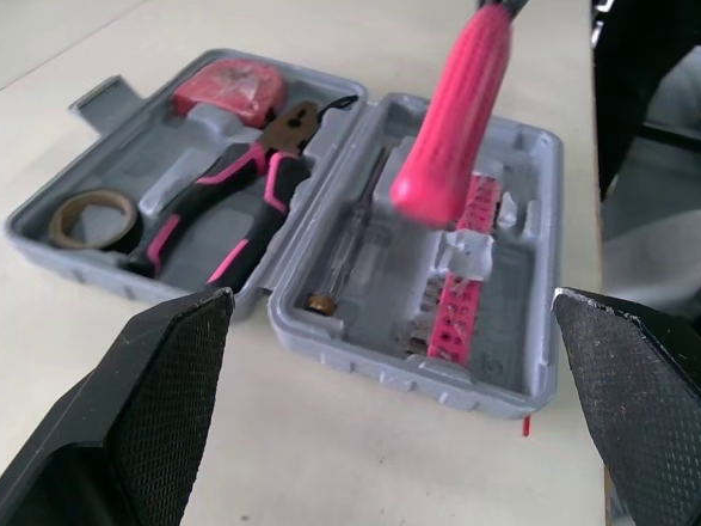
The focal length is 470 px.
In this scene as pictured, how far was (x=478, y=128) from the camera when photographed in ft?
0.544

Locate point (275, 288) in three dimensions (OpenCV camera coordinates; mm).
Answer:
(-32, 11, 201)

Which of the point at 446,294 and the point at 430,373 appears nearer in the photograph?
the point at 430,373

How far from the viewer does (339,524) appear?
16.3 cm

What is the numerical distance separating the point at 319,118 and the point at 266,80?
0.142 ft

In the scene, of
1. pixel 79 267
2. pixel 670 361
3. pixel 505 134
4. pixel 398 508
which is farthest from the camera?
pixel 505 134

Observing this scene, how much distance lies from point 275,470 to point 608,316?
0.436 ft

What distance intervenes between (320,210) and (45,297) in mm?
129

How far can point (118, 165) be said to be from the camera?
0.257m

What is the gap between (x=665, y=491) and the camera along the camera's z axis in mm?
65

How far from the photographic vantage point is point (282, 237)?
0.729ft

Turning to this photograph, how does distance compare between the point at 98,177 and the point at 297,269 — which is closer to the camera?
the point at 297,269

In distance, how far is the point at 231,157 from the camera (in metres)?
0.257

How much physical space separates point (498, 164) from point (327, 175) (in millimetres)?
102

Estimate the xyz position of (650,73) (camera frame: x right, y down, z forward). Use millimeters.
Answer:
(546, -345, 851)

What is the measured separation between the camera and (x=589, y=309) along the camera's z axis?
0.294 ft

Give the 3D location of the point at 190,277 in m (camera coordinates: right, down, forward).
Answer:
(-0.073, 0.007, 0.214)

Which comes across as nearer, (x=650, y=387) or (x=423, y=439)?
(x=650, y=387)

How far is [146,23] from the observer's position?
387mm

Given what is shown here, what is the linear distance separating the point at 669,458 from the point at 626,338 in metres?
0.019

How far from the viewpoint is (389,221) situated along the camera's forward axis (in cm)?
25.0

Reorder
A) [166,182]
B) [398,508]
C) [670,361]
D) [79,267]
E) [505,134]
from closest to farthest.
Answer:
[670,361]
[398,508]
[79,267]
[166,182]
[505,134]

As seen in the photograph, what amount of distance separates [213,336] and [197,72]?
27.4cm
